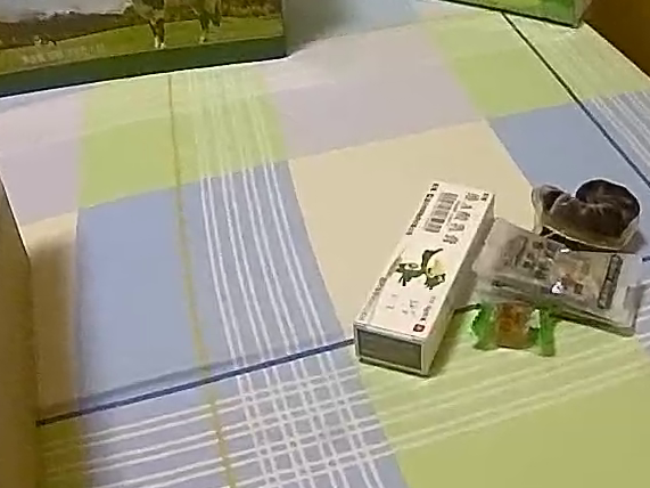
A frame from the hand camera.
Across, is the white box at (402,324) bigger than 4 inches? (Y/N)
N
